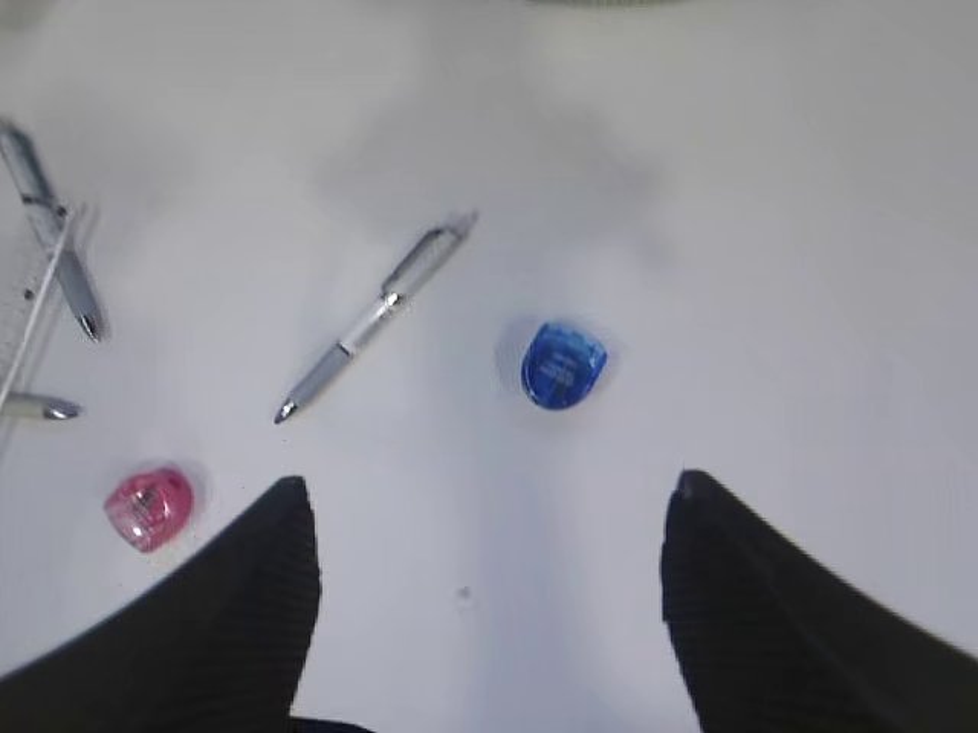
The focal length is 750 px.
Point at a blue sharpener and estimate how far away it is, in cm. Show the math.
Location: (560, 364)
Opposite edges: (527, 347), (594, 387)
Span in pixels = sqrt((594 - 527)**2 + (387 - 347)**2) = 78 px
True span ~ 3.7 cm
Depth = focal length * true span / span in pixels = 750 * 3.7 / 78 = 35.6 cm
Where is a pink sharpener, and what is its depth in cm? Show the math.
Location: (150, 507)
Opposite edges: (127, 480), (179, 531)
Span in pixels = sqrt((179 - 127)**2 + (531 - 480)**2) = 73 px
True span ~ 3.9 cm
Depth = focal length * true span / span in pixels = 750 * 3.9 / 73 = 40.1 cm
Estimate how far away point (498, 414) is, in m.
0.381
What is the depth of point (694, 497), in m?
0.106
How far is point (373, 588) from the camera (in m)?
0.388
